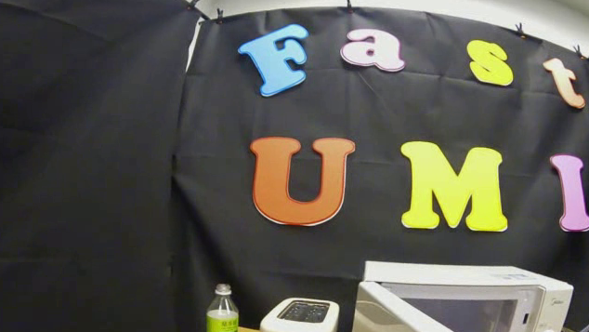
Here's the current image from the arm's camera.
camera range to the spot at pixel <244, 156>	91 centimetres
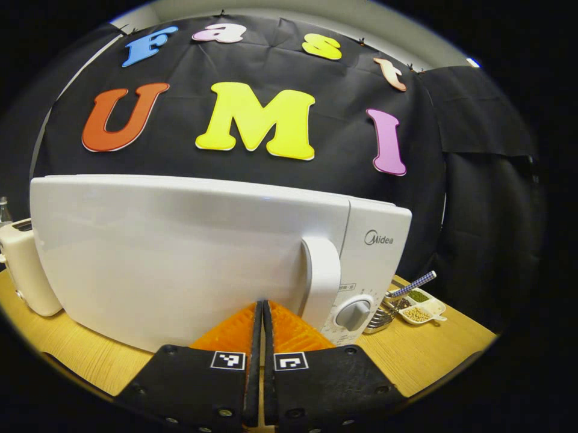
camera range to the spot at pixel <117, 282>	9 centimetres
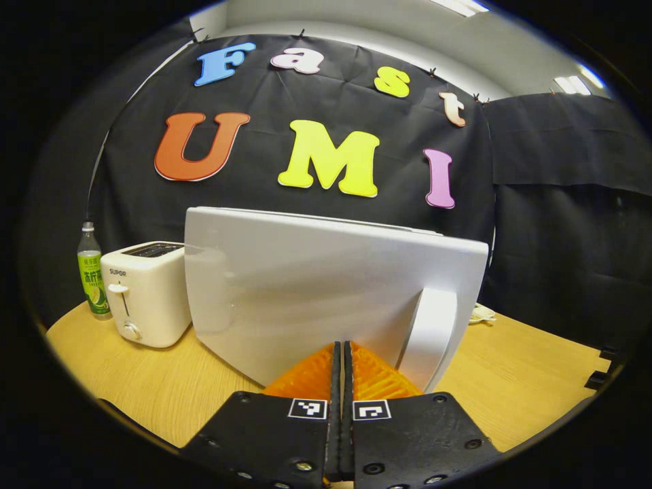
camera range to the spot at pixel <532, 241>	68 centimetres
